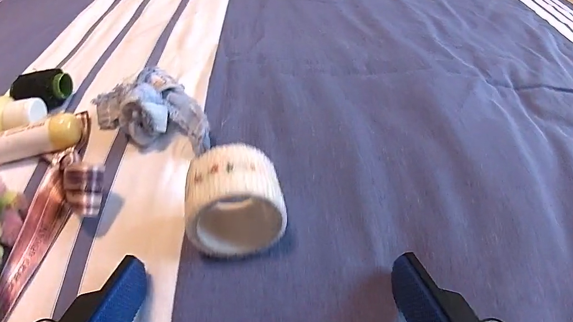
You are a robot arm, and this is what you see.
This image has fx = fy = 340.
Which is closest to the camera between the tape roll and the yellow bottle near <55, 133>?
tape roll
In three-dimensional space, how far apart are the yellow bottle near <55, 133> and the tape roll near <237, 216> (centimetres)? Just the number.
12.5
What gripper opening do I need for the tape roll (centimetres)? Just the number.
3.2
